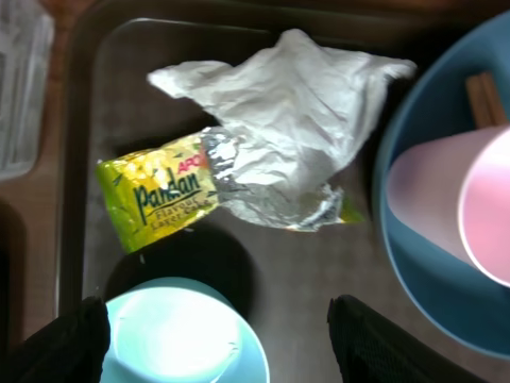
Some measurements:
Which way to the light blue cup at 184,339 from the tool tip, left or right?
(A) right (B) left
B
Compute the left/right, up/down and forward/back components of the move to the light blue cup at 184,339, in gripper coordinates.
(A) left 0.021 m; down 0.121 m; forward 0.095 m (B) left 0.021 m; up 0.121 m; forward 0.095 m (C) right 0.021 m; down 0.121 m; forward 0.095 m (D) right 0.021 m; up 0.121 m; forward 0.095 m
A
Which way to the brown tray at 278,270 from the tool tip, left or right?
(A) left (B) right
B
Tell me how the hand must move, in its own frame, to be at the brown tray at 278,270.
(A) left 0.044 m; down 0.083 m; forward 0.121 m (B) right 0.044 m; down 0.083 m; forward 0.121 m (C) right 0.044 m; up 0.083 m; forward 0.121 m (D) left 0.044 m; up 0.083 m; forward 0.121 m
B
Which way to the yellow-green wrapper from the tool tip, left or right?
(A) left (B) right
A
